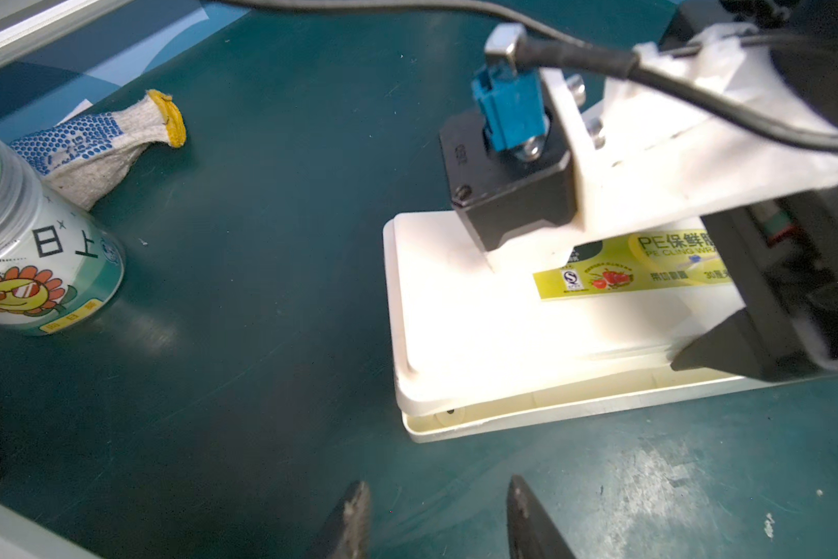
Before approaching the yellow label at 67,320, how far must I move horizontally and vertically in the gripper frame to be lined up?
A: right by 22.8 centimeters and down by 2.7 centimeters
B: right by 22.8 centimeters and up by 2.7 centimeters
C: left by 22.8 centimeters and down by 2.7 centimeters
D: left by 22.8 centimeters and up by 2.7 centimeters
C
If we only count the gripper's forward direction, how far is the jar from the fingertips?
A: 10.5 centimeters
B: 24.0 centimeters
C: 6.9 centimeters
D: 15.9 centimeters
A
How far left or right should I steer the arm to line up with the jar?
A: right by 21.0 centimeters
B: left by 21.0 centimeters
B
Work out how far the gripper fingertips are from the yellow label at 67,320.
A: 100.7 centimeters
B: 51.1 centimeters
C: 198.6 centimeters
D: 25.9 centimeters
D
